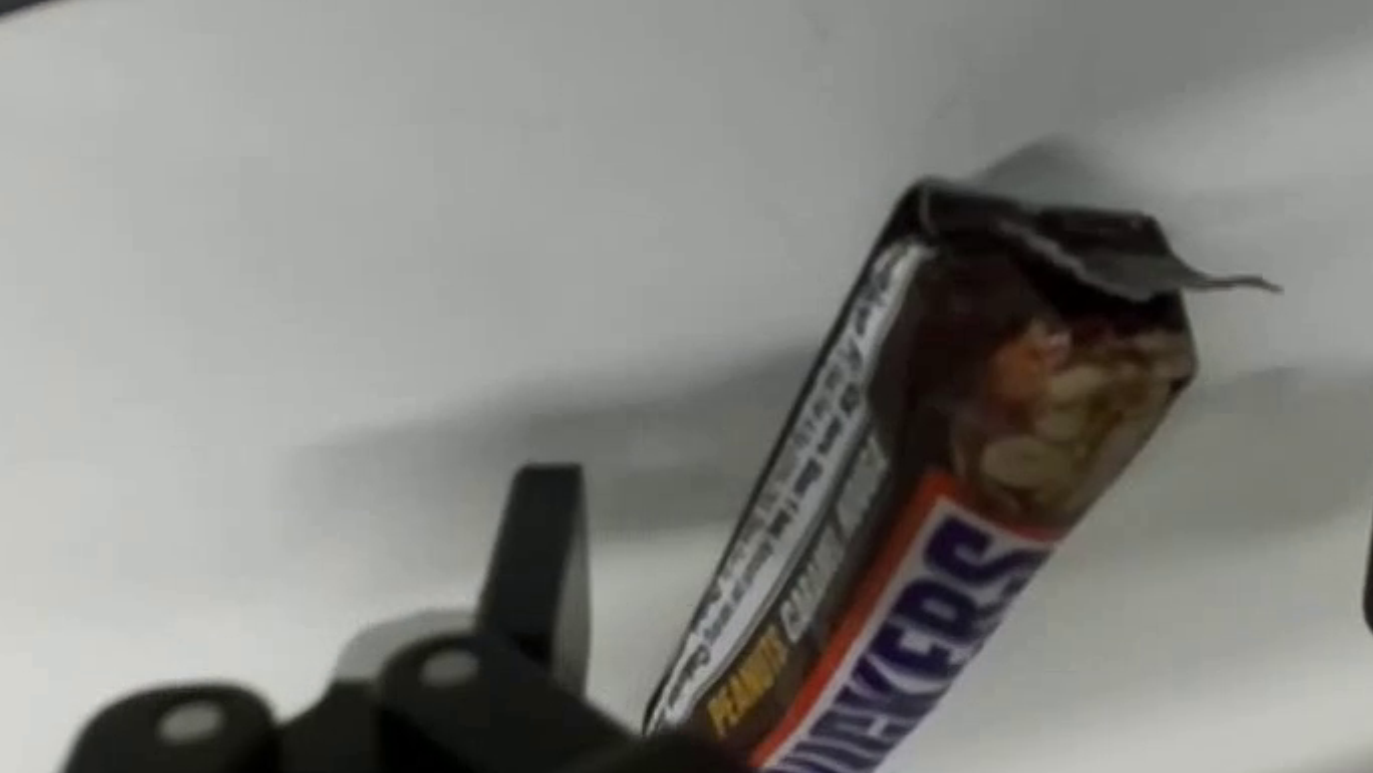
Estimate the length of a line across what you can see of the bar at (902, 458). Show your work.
True size ≈ 3.2 cm
Endpoints: (806, 379), (1039, 570)
Size in pixels = √((1039 − 806)² + (570 − 379)²) = 301 px
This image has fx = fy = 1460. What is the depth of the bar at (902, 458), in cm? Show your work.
Distance = focal length × true size ÷ size in pixels = 1460 × 3.2 ÷ 301 = 15.5 cm
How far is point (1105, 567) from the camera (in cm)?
20.2
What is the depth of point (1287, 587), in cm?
21.5
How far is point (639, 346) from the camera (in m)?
0.152
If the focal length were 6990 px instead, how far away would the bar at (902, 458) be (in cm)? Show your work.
Distance = focal length × true size ÷ size in pixels = 6990 × 3.2 ÷ 301 = 74.3 cm
